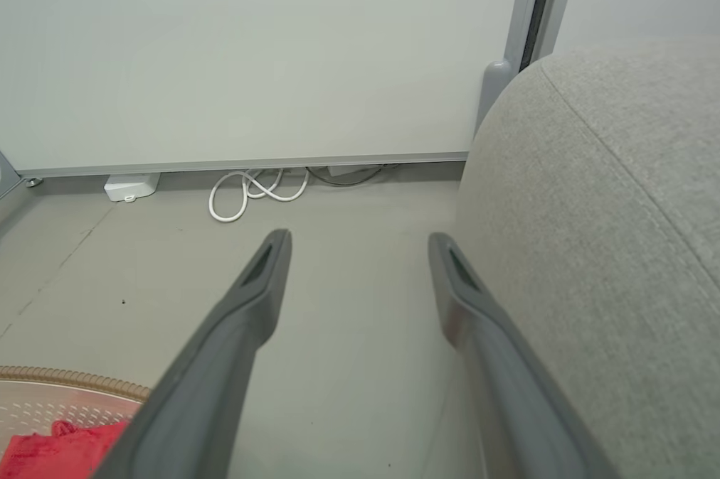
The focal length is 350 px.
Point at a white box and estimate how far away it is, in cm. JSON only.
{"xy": [130, 185], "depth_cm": 71.3}
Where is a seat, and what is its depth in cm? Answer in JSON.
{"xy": [657, 218], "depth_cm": 13.7}
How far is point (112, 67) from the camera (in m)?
0.549
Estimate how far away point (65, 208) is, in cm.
71.6
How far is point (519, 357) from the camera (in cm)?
6.6
